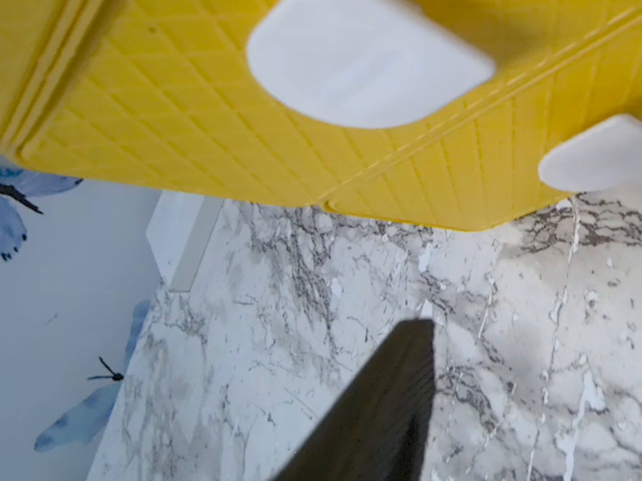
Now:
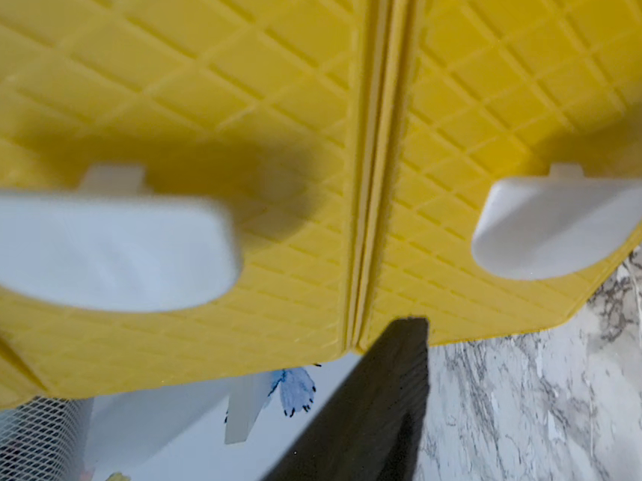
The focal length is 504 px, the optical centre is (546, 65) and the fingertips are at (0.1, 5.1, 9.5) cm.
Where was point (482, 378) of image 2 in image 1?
[319, 264]
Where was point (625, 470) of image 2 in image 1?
[521, 348]
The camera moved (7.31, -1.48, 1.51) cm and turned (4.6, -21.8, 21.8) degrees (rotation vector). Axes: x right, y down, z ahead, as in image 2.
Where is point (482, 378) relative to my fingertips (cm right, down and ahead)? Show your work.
Match in image 1: (319, 264)
Lens distortion: small
With the camera's turn undone = (319, 264) rotated by (-4.6, 21.8, -21.8) degrees = (609, 331)
Disparity in x = 609 - 482 = 127 px
Pixels from centre = 609 - 546 = 63 px
Depth = (focal length × move right - pixels from centre × move ahead) / disparity = (504 × 7.31 - 63 × 1.51) / 127 = (3684.24 - 95.13) / 127 = 3589.11 / 127 = 28.3 cm
Right of the camera ≈ -3.6 cm
Down from the camera ≈ 16.4 cm
From the fingertips = (right, down, depth) - fingertips = (-3.6, 16.4, 28.3) - (0.1, 5.1, 9.5) = (-3.7, 11.3, 18.8) cm
If I closed now, would that point be between the fingertips? no
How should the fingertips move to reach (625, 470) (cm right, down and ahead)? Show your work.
Match in image 1: (521, 348)
Lens distortion: small
With the camera's turn undone = (521, 348) rotated by (-4.6, 21.8, -21.8) degrees = (856, 384)
Disparity in x = 856 - 625 = 231 px
Pixels from centre = 856 - 546 = 310 px
Depth = (focal length × move right - pixels from centre × move ahead) / disparity = (504 × 7.31 - 310 × 1.51) / 231 = (3684.24 - 468.1) / 231 = 3216.14 / 231 = 13.9 cm
Right of the camera ≈ 2.2 cm
Down from the camera ≈ 10.5 cm
From the fingertips = (right, down, depth) - fingertips = (2.2, 10.5, 13.9) - (0.1, 5.1, 9.5) = (2.1, 5.4, 4.4) cm
If I closed now, would that point be between the fingertips? no
